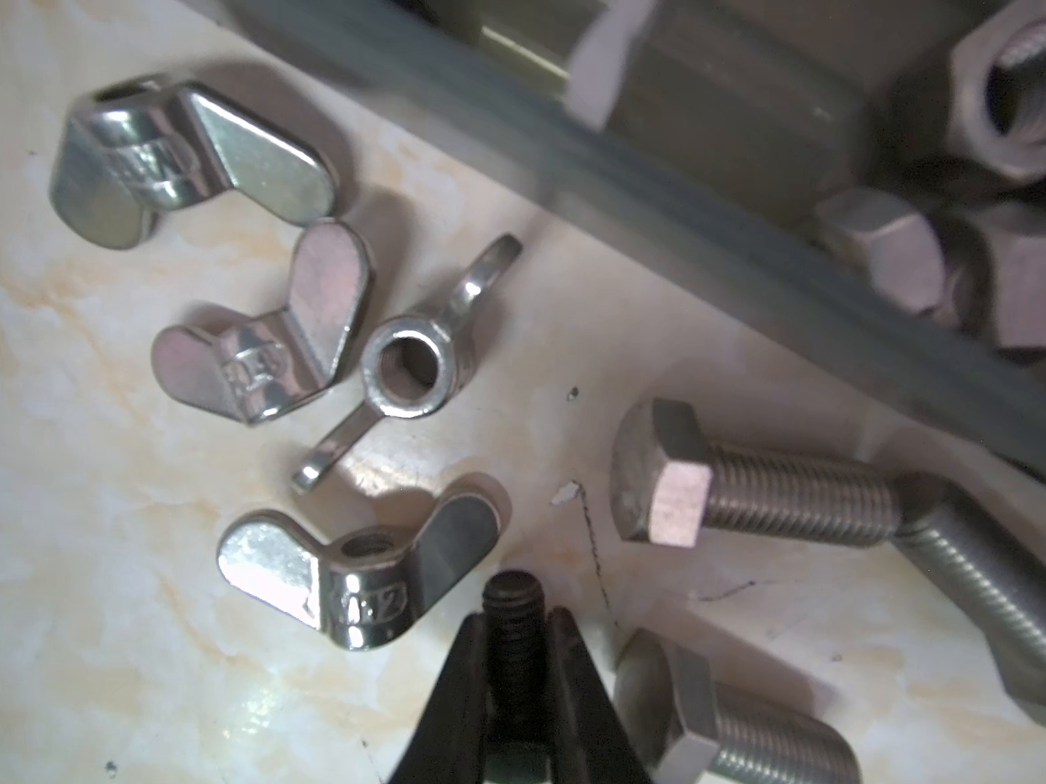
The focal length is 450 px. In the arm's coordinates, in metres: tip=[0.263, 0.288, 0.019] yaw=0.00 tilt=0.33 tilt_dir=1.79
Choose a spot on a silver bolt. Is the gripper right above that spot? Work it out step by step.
Silver bolt: at (687, 483)
Where the gripper would land: (524, 644)
Gap right in the image: about 0.027 m
Gap up in the image: about 0.039 m
Image right, in the arm's axes = (cos(yaw), sin(yaw)) = (cos(0.00), sin(0.00)) = (1.000, 0.000)
Image up, in the arm's axes = (-sin(yaw), cos(yaw)) = (0.000, 1.000)
Move = gap right * image right + gap up * image up = 0.027 * (1.000, 0.000) + 0.039 * (0.000, 1.000) = (0.027, 0.039) m
New position = tip + move = (0.263, 0.288) + (0.027, 0.039) = (0.290, 0.327) m
Distance to move = sqrt(0.027^2 + 0.039^2) = 0.047 m
Lined up (within 0.02 m)? 0.047 >= 0.02, so no
